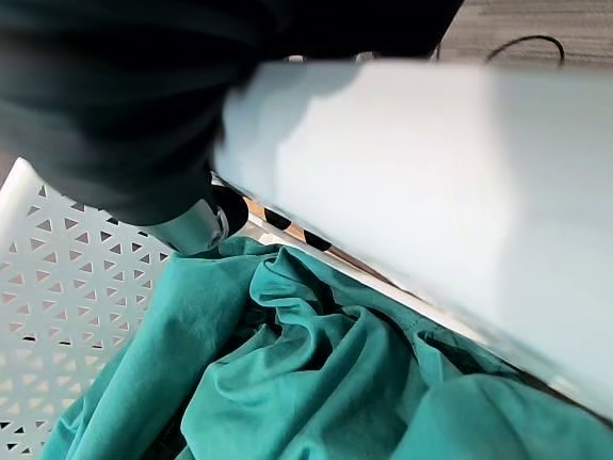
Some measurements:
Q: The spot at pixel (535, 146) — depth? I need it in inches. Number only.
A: 1.6
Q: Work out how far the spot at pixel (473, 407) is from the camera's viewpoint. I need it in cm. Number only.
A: 9.6
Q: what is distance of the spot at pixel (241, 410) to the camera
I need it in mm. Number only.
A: 128
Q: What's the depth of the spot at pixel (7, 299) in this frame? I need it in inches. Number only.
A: 6.4
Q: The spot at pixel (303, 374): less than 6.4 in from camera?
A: Yes.
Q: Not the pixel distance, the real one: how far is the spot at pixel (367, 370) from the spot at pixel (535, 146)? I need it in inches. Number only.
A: 3.7
